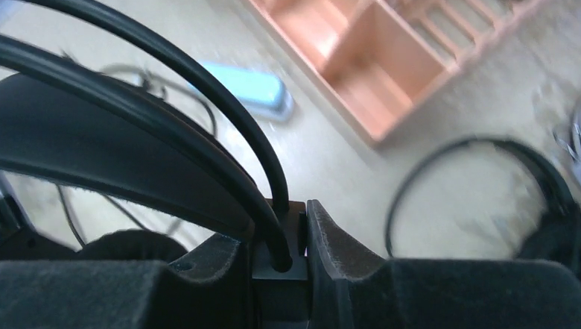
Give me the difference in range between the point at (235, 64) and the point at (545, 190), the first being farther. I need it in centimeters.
7.4 centimetres
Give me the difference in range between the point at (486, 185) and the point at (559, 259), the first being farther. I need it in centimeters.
5.7 centimetres
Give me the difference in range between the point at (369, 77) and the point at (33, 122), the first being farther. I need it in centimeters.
24.8 centimetres
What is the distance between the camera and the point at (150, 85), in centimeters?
36.6 centimetres
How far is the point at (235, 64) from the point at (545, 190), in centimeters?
32.0 centimetres
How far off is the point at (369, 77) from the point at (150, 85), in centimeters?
24.0 centimetres
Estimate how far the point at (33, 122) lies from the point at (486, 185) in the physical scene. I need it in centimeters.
33.1 centimetres
